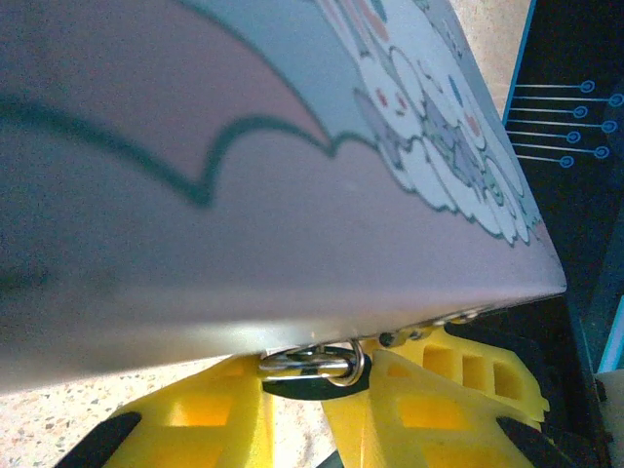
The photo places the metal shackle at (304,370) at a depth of 7.9 cm.
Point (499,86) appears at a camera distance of 51.3 cm.
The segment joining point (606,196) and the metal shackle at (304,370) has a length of 63.8 cm.
